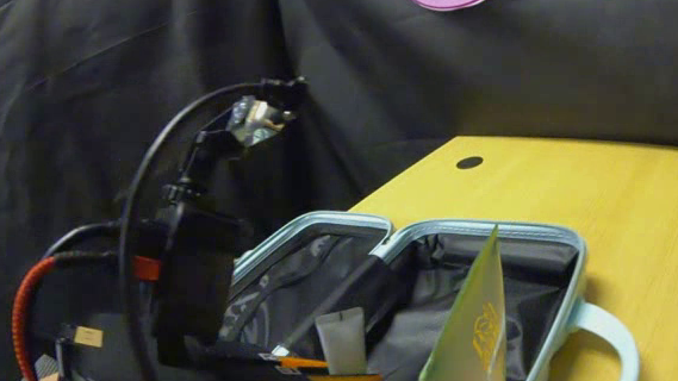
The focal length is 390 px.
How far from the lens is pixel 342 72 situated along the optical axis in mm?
930

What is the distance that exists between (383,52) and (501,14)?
29.5 centimetres

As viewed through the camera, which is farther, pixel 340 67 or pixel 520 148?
pixel 340 67

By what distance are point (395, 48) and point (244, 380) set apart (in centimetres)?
77.9

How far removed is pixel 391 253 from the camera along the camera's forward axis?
0.443 m

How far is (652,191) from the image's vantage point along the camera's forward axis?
40.7cm

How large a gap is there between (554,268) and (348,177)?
0.814 metres

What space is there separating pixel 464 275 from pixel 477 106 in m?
0.452

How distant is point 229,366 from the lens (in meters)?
0.189

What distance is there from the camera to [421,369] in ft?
1.064

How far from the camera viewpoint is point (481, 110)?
0.719 m

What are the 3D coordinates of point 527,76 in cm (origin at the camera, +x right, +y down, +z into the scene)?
(32.4, -24.9, 61.2)

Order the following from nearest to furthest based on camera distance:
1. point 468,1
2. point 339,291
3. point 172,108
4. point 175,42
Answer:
1. point 339,291
2. point 468,1
3. point 175,42
4. point 172,108

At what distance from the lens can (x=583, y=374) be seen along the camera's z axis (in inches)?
9.52

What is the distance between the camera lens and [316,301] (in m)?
0.469

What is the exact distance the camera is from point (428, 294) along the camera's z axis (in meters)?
0.418

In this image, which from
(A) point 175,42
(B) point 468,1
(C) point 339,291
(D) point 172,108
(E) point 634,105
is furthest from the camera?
(D) point 172,108

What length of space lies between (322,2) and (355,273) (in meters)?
0.774

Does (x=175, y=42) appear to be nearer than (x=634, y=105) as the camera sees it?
No

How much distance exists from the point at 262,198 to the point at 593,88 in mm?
833

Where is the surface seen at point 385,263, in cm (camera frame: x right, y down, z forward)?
(5.2, 9.5, 42.9)

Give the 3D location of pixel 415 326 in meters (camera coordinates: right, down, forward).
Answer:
(0.075, 0.162, 0.371)

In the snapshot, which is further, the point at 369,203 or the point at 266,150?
the point at 266,150
